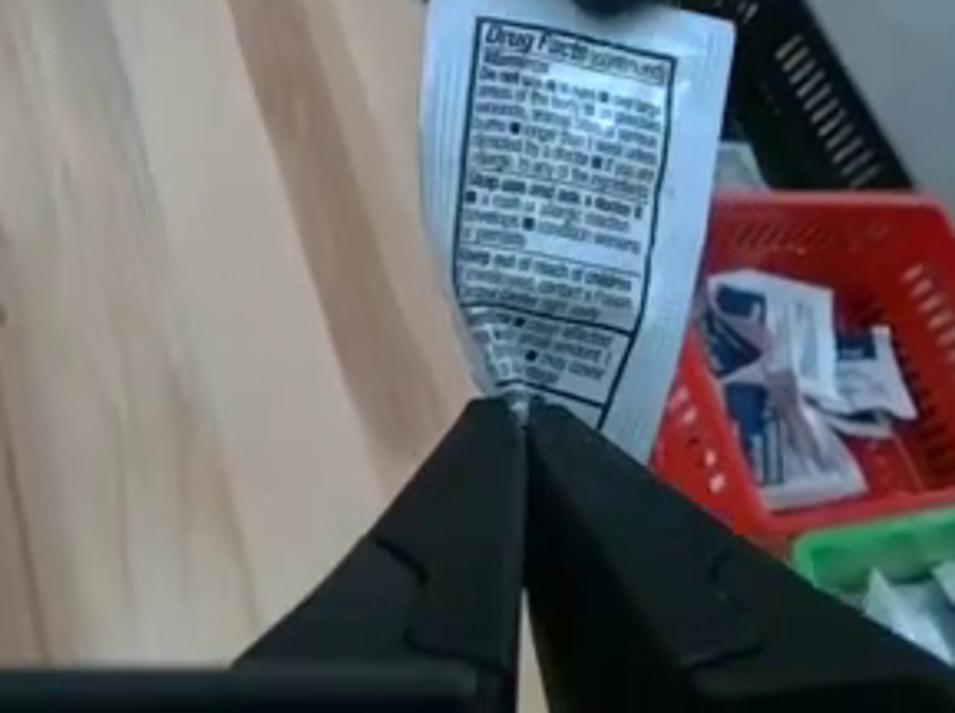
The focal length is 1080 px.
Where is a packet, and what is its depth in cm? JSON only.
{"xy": [510, 361], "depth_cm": 11.1}
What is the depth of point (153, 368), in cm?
31.0
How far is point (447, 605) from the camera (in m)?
0.065
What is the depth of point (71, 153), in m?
0.338
